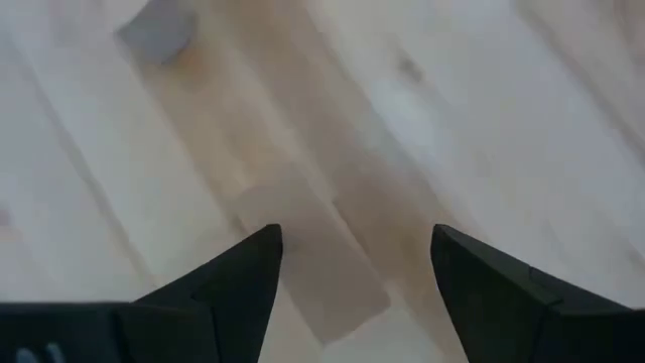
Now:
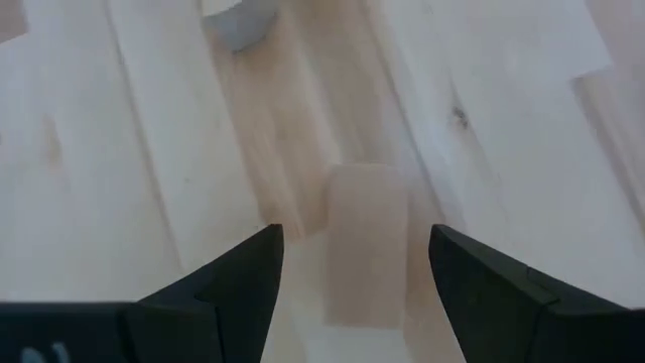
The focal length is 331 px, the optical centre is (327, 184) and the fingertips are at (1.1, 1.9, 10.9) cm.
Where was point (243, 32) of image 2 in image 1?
[161, 40]
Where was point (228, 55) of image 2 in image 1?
[154, 68]
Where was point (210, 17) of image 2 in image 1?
[119, 32]
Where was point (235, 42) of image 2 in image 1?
[157, 54]
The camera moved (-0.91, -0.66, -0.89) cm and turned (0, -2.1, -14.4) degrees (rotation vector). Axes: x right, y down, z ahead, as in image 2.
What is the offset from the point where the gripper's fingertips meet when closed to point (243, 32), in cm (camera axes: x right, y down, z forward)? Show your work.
Match in image 1: (161, 40)
Lens distortion: small
Without the rotation = (161, 40) rotated by (0, 2.1, 14.4) degrees = (216, 8)
Parallax in x = 216 − 243 = -27 px
Pixels from centre = 216 − 327 = -111 px
Depth = (focal length × move right − pixels from centre × move ahead) / parallax = (331 × (-0.91) − (-111) × (-0.89)) / (-27) = (-301.21 − 98.79) / (-27) = -400 / (-27) = 14.8 cm
Right of the camera = (x − centre x) × depth / focal length = (243 − 327) × 14.8 / 331 = -3.8 cm
Down from the camera = (y − centre y) × depth / focal length = (32 − 184) × 14.8 / 331 = -6.8 cm
Offset = (right, down, depth) − fingertips = (-3.8, -6.8, 14.8) − (1.1, 1.9, 10.9) = (-4.9, -8.7, 3.9) cm
Between the fingers? no
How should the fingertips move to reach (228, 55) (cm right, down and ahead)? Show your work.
Match in image 1: (154, 68)
Lens distortion: small
Without the rotation = (154, 68) rotated by (0, 2.1, 14.4) degrees = (202, 33)
Parallax in x = 202 − 228 = -26 px
Pixels from centre = 202 − 327 = -125 px
Depth = (focal length × move right − pixels from centre × move ahead) / parallax = (331 × (-0.91) − (-125) × (-0.89)) / (-26) = (-301.21 − 111.25) / (-26) = -412.46 / (-26) = 15.9 cm
Right of the camera = (x − centre x) × depth / focal length = (228 − 327) × 15.9 / 331 = -4.8 cm
Down from the camera = (y − centre y) × depth / focal length = (55 − 184) × 15.9 / 331 = -6.2 cm
Offset = (right, down, depth) − fingertips = (-4.8, -6.2, 15.9) − (1.1, 1.9, 10.9) = (-5.9, -8.1, 5.0) cm
Between the fingers? no
